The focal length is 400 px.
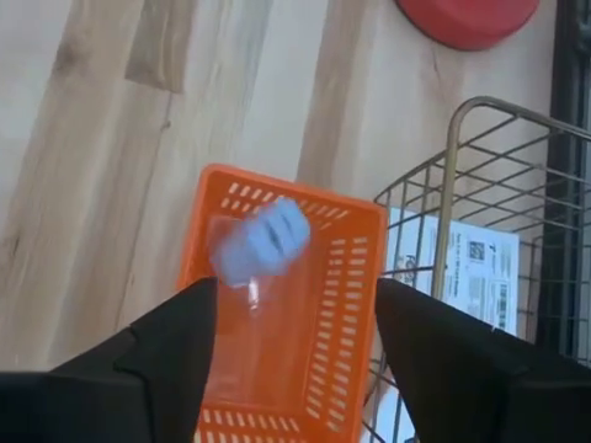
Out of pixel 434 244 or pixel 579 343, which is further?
pixel 579 343

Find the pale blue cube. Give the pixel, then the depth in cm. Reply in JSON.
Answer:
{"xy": [259, 240], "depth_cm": 22.2}

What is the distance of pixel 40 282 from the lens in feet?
0.738

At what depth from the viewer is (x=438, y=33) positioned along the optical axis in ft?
1.116

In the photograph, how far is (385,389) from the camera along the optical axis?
27.5 centimetres

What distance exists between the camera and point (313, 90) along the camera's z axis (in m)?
0.304

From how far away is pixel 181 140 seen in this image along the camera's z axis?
0.870 ft

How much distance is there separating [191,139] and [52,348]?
157 mm

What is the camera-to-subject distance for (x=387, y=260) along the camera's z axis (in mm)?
285

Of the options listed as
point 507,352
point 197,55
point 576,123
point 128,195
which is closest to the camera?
point 507,352

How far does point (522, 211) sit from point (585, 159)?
7.3 cm

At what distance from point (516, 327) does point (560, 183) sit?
0.426 feet

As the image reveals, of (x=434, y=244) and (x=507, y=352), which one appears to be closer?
(x=507, y=352)

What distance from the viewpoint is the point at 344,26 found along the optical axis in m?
0.321

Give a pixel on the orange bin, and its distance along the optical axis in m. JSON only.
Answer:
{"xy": [288, 321], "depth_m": 0.271}

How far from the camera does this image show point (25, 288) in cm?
22.2

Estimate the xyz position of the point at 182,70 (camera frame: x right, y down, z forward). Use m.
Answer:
(-0.079, -0.105, 0.272)

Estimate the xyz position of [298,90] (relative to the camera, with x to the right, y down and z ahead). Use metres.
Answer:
(0.002, -0.098, 0.300)

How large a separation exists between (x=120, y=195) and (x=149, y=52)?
102mm
